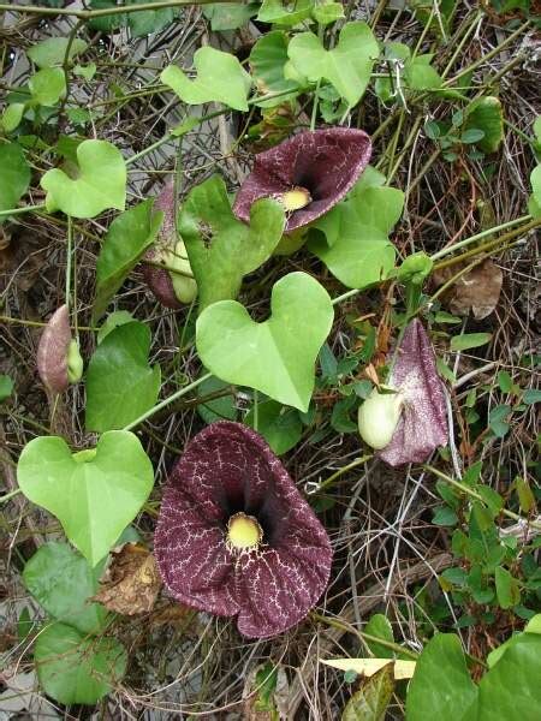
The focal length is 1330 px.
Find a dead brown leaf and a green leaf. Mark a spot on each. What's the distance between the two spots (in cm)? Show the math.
Dead brown leaf: at (471, 289), depth ~ 70.2 cm
Green leaf: at (269, 340), depth ~ 58.1 cm
Offset in the image plane ~ 11.0 cm
Depth offset = 70.2 - 58.1 = 12.1 cm
Distance = sqrt(offset in the image plane**2 + depth offset**2) = sqrt(11.0**2 + 12.1**2) = 16.4 cm
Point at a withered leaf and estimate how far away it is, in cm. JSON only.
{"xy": [130, 581], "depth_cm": 66.1}
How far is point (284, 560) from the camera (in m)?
0.621
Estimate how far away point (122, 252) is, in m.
0.681
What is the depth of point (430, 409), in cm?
64.8
